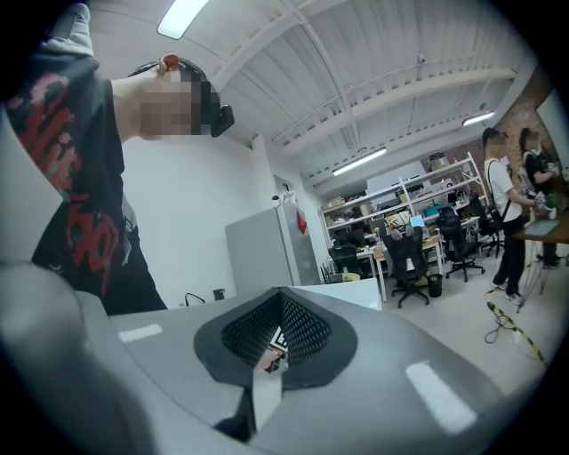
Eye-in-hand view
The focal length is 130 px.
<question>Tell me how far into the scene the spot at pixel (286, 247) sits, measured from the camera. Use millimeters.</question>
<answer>About 926mm</answer>
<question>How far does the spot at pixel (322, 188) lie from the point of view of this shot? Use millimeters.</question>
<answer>About 3588mm</answer>
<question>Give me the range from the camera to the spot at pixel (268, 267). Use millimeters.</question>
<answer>About 975mm</answer>
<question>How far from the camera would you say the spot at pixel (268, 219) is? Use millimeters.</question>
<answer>About 1021mm</answer>
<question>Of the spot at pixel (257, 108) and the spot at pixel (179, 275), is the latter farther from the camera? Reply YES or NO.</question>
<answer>NO</answer>
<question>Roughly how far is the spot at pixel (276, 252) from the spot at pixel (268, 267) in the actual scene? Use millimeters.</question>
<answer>About 142mm</answer>
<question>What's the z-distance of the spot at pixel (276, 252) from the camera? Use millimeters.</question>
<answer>About 954mm</answer>
